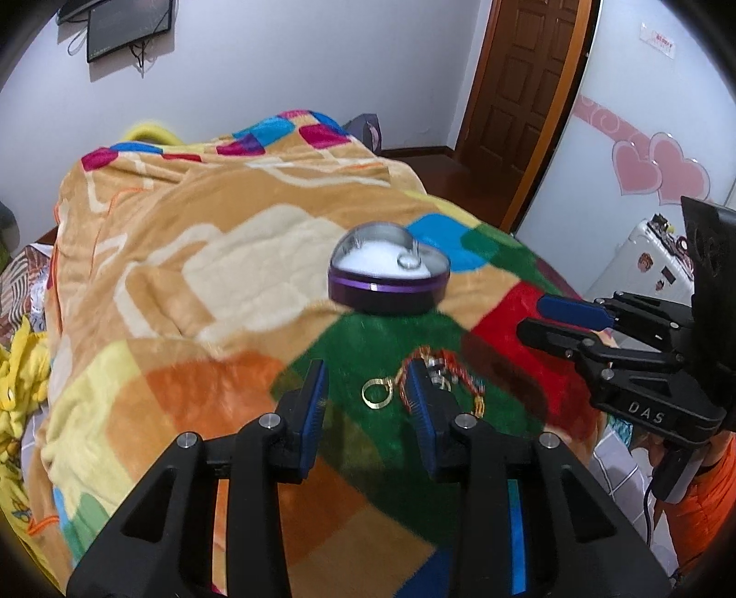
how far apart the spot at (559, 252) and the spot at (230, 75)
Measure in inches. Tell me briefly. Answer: I'd say 66 inches.
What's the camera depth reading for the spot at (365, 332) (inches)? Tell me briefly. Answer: Estimated at 8 inches.
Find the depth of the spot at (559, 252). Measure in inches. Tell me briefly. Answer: 40 inches, roughly.
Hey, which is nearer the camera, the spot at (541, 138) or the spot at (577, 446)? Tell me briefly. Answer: The spot at (577, 446) is closest.
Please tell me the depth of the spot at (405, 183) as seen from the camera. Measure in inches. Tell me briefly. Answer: That's 22 inches.
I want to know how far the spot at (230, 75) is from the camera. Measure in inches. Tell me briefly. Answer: Looks like 34 inches.
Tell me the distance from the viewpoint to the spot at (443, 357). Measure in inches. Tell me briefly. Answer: 8 inches.
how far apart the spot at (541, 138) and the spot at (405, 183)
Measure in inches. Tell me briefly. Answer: 31 inches or so.
